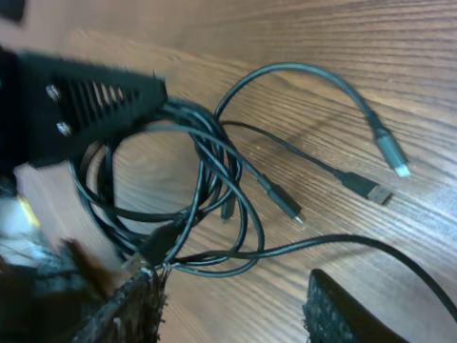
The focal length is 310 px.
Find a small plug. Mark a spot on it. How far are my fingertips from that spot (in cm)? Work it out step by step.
Where the fingertips would meet: at (238, 283), depth ≈ 9.5 cm
Small plug: at (366, 187), depth ≈ 25.5 cm
Ahead = object depth − fingertip depth = 25.5 − 9.5 = 16.0 cm
Right of the fingertips ≈ 10.5 cm
Down from the fingertips ≈ -2.1 cm
Total distance = √(ahead² + right² + down²) = √(16.0² + 10.5² + (-2.1)²) = 19.3 cm
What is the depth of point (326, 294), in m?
0.075
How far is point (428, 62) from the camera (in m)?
0.243
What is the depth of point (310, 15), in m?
0.322
